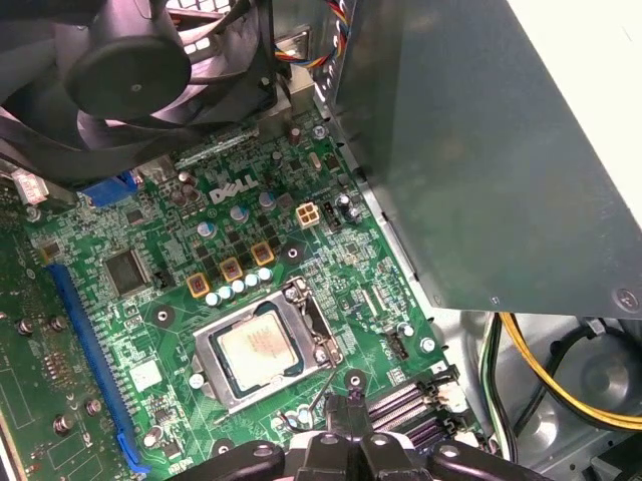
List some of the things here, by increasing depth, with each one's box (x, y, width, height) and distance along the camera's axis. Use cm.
- black cooling fan: [0, 0, 276, 188]; 11.7 cm
- multicolored wire bundle: [275, 0, 75, 69]; 16.3 cm
- yellow and black cable: [500, 313, 142, 119]; 16.5 cm
- silver CPU processor: [193, 278, 150, 136]; 20.1 cm
- multicolored wire bundle: [478, 314, 41, 149]; 20.5 cm
- green computer motherboard: [0, 112, 446, 369]; 20.8 cm

